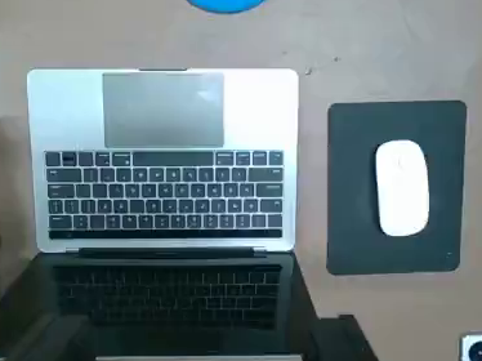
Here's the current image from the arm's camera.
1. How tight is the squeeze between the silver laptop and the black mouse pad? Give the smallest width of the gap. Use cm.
4
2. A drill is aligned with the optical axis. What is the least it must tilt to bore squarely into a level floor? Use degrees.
10
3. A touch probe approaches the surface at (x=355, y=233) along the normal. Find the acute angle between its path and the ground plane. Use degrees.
90
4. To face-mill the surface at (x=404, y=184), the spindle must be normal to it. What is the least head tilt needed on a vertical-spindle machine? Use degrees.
2
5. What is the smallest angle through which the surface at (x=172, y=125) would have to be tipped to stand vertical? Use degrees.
90
